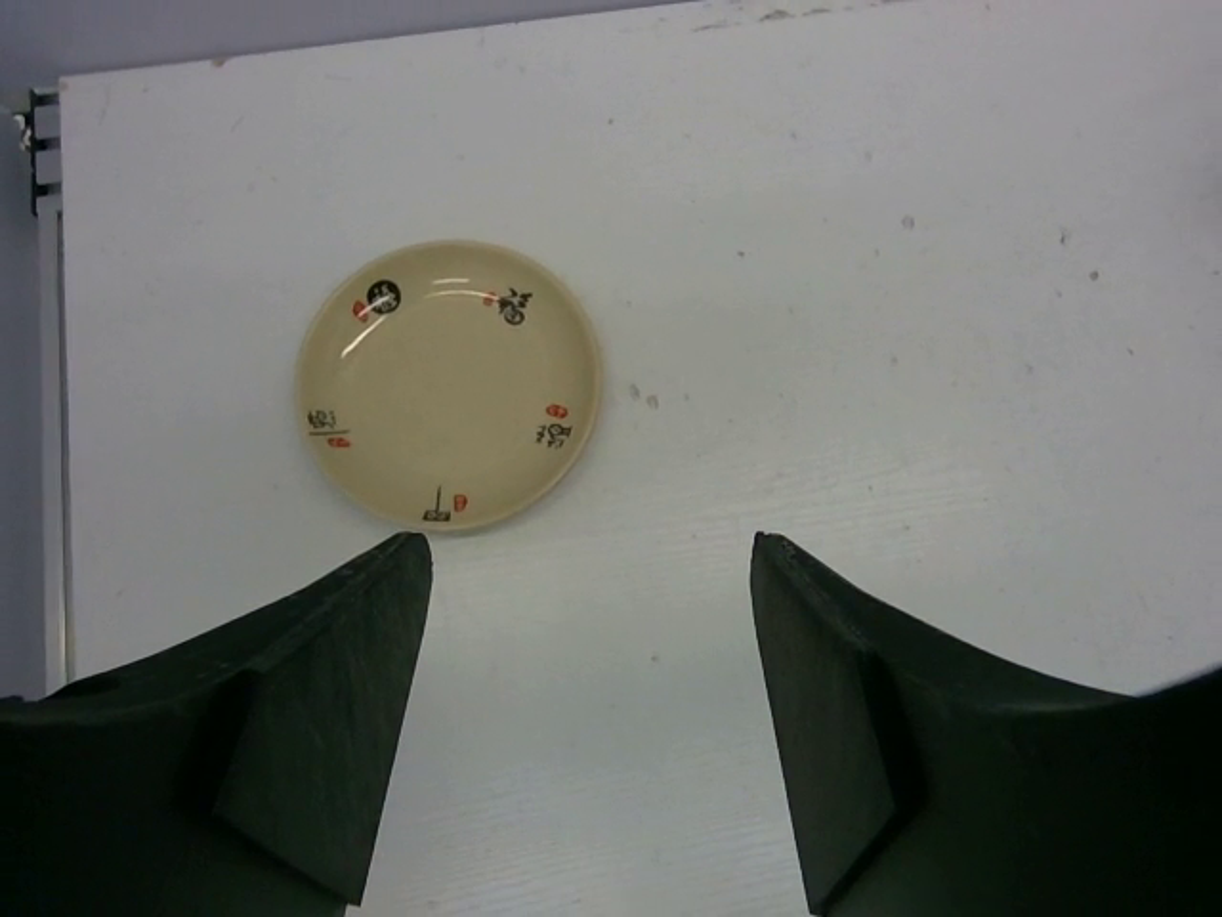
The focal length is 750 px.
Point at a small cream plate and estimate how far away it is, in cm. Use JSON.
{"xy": [449, 383], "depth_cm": 38.2}
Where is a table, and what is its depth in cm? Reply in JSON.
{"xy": [917, 287], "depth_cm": 40.7}
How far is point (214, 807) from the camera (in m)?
0.071
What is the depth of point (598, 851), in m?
0.350
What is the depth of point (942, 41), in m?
0.437
